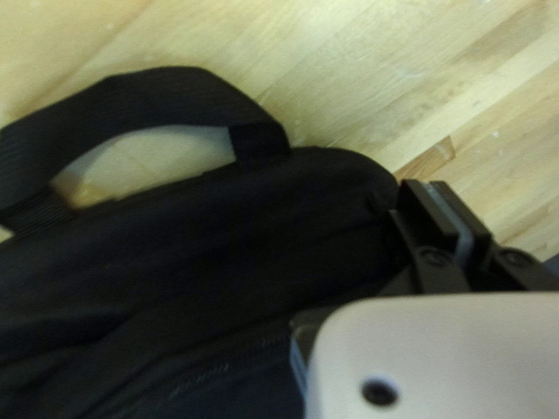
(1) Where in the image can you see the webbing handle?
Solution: (153, 101)
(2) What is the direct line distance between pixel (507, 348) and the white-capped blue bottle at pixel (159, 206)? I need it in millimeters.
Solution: Not found.
